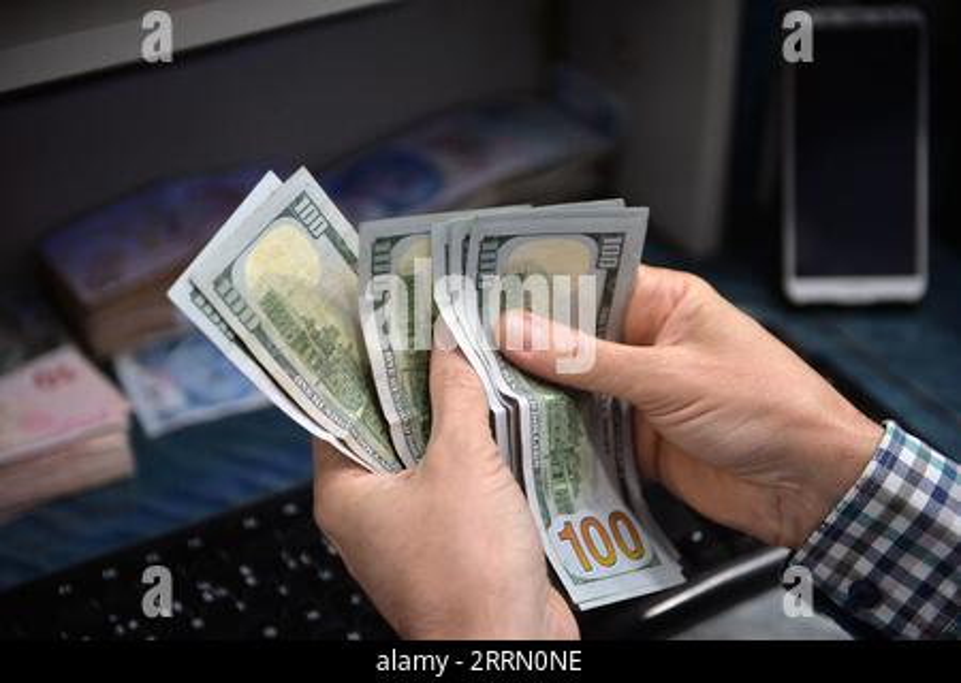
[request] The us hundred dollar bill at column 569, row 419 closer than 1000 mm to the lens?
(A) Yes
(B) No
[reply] A
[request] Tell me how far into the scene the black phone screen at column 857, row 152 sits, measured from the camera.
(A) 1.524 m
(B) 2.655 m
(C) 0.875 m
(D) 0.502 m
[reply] C
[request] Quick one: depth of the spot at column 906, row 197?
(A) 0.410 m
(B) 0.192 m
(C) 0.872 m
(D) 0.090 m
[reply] C
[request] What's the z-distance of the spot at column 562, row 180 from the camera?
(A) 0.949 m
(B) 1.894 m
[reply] A
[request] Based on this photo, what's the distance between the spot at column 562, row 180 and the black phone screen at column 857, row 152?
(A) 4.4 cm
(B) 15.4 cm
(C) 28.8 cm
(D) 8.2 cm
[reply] B
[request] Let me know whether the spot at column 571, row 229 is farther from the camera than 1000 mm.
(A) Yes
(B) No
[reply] B
